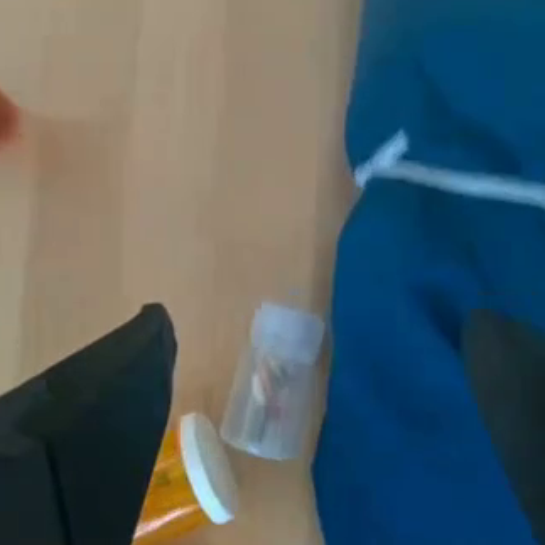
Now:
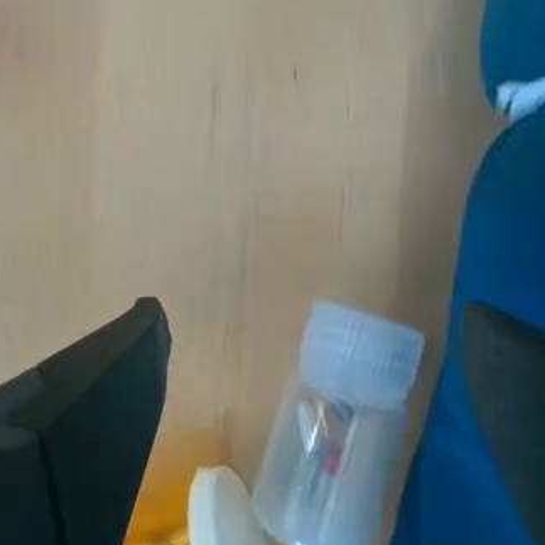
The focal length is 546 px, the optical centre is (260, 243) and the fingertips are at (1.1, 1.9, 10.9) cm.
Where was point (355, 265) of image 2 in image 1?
[284, 278]
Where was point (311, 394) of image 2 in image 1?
[258, 361]
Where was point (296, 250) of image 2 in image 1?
[247, 269]
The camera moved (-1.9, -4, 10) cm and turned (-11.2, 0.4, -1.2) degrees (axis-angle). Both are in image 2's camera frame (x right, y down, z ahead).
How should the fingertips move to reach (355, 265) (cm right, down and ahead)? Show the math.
Match in image 1: (284, 278)
Lens distortion: small
Corrected for the turn = (284, 278) rotated by (11.2, -0.4, 1.2) degrees = (281, 171)
Parallax in y = 171 − 265 = -94 px
Pixels from centre = 171 − 243 = -72 px
Depth = (focal length × move down − pixels from centre × move ahead) / parallax = (546 × (-4) − (-72) × 10) / (-94) = (-2184 − (-720)) / (-94) = -1464 / (-94) = 15.6 cm
Right of the camera = (x − centre x) × depth / focal length = (355 − 260) × 15.6 / 546 = 2.7 cm
Down from the camera = (y − centre y) × depth / focal length = (265 − 243) × 15.6 / 546 = 0.6 cm
Offset = (right, down, depth) − fingertips = (2.7, 0.6, 15.6) − (1.1, 1.9, 10.9) = (1.6, -1.3, 4.7) cm
Between the fingers? no
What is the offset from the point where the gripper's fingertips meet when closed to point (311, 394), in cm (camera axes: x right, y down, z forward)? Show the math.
Match in image 1: (258, 361)
Lens distortion: small
Corrected for the turn = (258, 361) rotated by (11.2, -0.4, 1.2) degrees = (253, 252)
Parallax in y = 252 − 394 = -142 px
Pixels from centre = 252 − 243 = 9 px
Depth = (focal length × move down − pixels from centre × move ahead) / parallax = (546 × (-4) − 9 × 10) / (-142) = (-2184 − 90) / (-142) = -2274 / (-142) = 16.0 cm
Right of the camera = (x − centre x) × depth / focal length = (311 − 260) × 16.0 / 546 = 1.5 cm
Down from the camera = (y − centre y) × depth / focal length = (394 − 243) × 16.0 / 546 = 4.4 cm
Offset = (right, down, depth) − fingertips = (1.5, 4.4, 16.0) − (1.1, 1.9, 10.9) = (0.4, 2.5, 5.1) cm
Between the fingers? no
